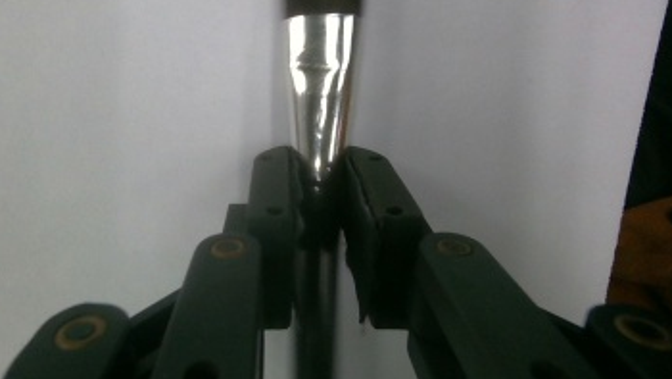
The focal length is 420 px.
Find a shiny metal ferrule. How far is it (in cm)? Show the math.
Pixel: (321, 35)
Endpoints: (321, 14), (321, 181)
Size in pixels = 181 - 14 = 167 px
Actual size ~ 3.5 cm
Depth = focal length * actual size / size in pixels = 420 * 3.5 / 167 = 8.8 cm
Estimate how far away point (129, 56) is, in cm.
10.4
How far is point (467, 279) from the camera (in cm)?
6.1
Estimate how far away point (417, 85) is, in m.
0.107
